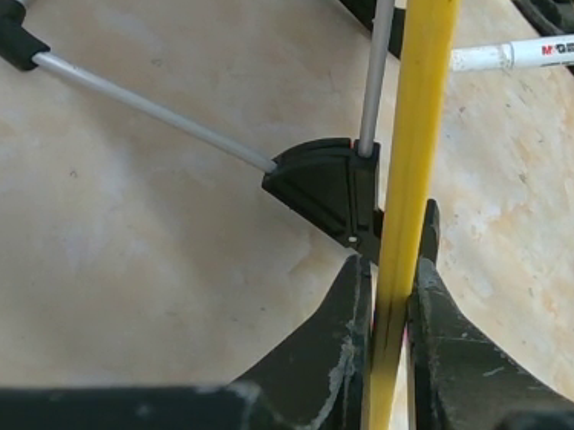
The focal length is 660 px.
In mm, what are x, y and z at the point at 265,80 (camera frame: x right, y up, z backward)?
(-8, 58, -288)

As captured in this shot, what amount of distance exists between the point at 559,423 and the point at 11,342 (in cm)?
16.7

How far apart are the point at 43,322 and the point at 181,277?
0.145ft

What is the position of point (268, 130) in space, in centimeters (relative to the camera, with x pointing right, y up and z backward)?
(-0.7, 3.5, -27.4)

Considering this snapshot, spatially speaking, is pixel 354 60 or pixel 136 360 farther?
pixel 354 60

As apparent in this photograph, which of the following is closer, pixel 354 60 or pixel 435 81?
pixel 435 81

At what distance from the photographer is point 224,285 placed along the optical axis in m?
0.225

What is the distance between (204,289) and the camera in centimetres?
22.0

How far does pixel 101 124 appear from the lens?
22.8cm

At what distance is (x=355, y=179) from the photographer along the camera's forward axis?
232mm

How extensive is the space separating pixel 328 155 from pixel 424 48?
0.148m

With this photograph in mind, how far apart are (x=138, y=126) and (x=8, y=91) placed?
4.1 cm

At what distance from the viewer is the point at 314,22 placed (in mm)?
333

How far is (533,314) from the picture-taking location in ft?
1.063

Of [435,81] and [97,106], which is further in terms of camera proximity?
[97,106]

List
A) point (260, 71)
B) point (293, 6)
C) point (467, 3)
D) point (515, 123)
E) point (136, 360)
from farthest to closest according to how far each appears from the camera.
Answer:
point (467, 3)
point (515, 123)
point (293, 6)
point (260, 71)
point (136, 360)

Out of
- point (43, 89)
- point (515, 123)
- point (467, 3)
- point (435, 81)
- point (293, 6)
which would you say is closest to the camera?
point (435, 81)

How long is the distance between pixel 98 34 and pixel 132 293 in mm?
99

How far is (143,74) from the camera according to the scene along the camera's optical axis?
0.817 feet

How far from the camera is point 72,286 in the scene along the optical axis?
0.196 m

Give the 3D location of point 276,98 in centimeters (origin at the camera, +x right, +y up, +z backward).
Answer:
(-0.4, 5.0, -28.7)

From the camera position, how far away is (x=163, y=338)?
20.4 centimetres

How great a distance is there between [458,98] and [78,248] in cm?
25.9
